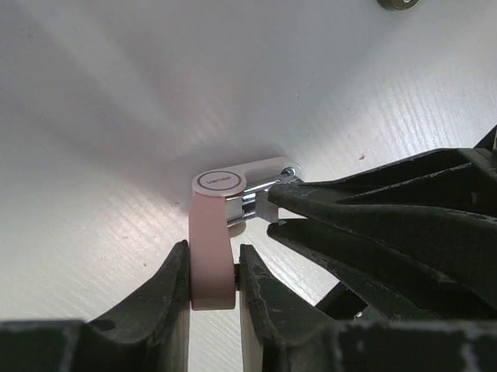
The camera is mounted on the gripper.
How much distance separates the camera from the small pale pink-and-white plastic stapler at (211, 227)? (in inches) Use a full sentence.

From the viewpoint of this photo, the small pale pink-and-white plastic stapler at (211, 227) is 5.6 inches away.

